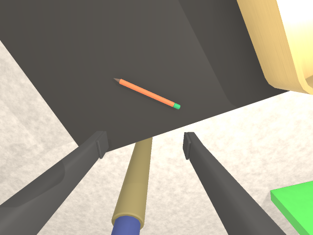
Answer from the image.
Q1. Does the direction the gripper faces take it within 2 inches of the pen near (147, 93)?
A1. yes

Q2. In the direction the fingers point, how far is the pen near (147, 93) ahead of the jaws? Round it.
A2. The pen near (147, 93) is 11 centimetres ahead.

